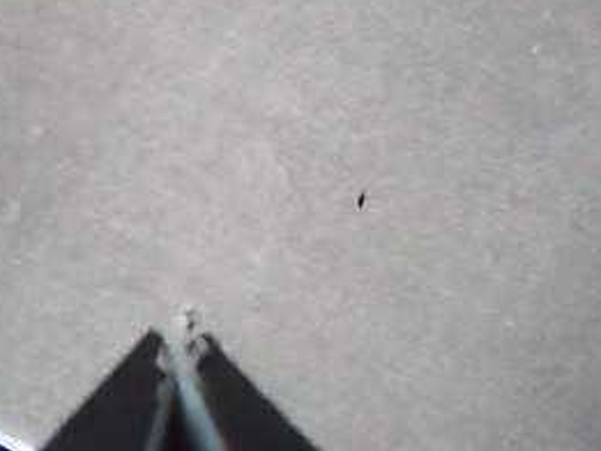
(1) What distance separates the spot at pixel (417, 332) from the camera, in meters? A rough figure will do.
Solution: 0.36m
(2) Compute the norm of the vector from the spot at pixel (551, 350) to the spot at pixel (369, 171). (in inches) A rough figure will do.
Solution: 3in
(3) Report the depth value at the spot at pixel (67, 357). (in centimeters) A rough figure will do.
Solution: 35cm
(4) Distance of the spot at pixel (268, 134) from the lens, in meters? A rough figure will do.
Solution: 0.38m
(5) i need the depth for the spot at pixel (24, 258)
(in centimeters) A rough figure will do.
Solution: 36cm
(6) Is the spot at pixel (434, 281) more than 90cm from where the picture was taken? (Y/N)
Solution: N
